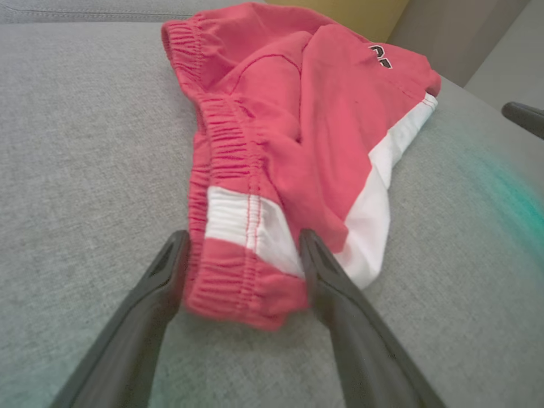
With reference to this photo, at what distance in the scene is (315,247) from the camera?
9.5 centimetres

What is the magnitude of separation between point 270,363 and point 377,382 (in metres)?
0.045

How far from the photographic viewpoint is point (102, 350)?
2.19 inches

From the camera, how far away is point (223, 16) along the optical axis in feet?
0.625

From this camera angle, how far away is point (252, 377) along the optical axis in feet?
0.288

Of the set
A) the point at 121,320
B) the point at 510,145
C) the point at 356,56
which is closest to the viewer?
the point at 121,320

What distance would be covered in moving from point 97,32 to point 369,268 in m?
0.271

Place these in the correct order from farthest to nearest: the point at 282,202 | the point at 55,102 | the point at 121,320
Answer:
the point at 55,102 → the point at 282,202 → the point at 121,320

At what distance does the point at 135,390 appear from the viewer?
5.6 centimetres

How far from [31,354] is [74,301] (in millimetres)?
18

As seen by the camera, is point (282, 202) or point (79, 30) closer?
point (282, 202)

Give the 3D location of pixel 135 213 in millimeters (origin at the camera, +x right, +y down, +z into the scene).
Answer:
(-56, 4, 108)

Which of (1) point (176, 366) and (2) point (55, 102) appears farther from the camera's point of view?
(2) point (55, 102)

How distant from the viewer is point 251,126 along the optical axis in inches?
4.90

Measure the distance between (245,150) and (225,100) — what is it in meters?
0.039

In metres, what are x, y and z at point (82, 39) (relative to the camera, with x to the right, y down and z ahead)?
(-0.144, -0.127, 0.199)

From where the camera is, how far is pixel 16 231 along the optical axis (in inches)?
3.43

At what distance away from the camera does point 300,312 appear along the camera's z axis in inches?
4.25

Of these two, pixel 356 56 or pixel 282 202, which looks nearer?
pixel 282 202

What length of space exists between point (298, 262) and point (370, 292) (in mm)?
47

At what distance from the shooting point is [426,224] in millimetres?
173

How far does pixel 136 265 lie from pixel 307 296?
62 mm

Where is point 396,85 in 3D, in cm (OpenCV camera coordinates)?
(11.1, -10.6, 26.3)
